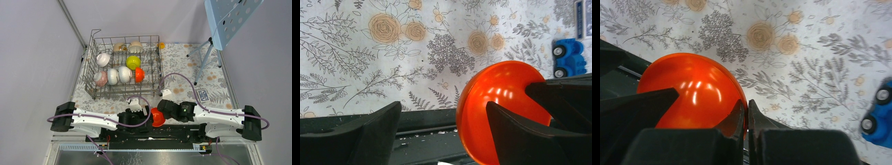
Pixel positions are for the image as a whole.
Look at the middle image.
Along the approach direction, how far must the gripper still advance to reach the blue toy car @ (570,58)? 15.3cm from the fingertips.
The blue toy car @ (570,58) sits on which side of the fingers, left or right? Looks like right.
